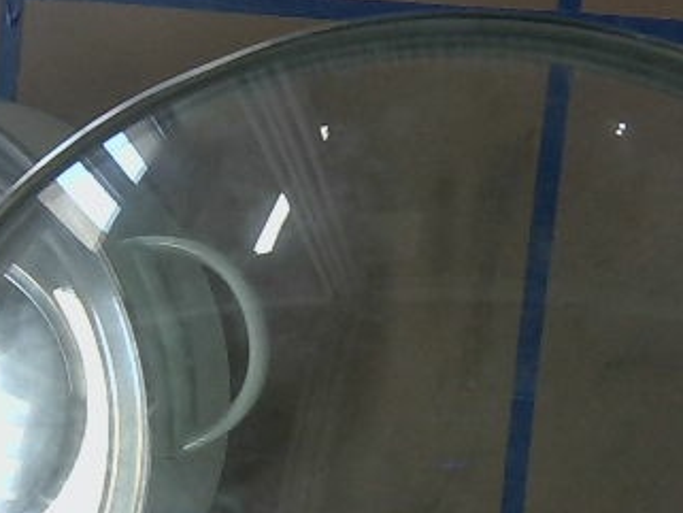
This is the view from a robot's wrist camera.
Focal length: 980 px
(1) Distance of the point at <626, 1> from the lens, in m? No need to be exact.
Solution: 0.42 m
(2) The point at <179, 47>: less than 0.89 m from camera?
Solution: yes
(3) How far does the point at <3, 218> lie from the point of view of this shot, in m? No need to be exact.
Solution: 0.21 m
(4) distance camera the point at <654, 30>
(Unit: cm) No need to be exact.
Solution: 42 cm
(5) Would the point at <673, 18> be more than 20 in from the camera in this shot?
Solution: no
